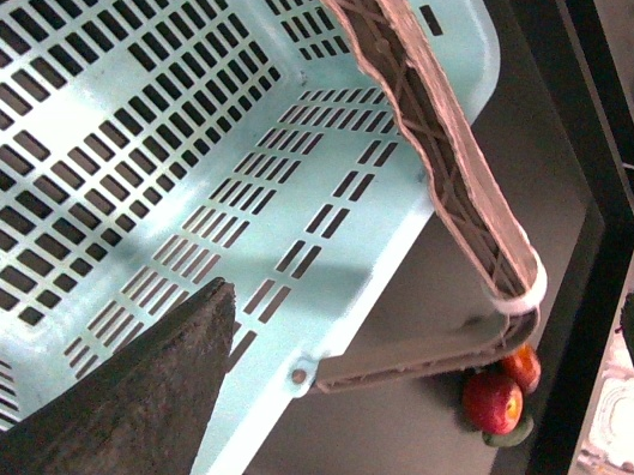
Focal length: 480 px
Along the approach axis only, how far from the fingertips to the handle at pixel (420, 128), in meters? 0.045
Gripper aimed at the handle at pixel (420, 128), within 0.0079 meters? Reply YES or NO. NO.
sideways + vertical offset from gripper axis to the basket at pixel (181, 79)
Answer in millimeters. left: 170 / down: 42
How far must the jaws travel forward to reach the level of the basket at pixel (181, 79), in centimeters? 29.9
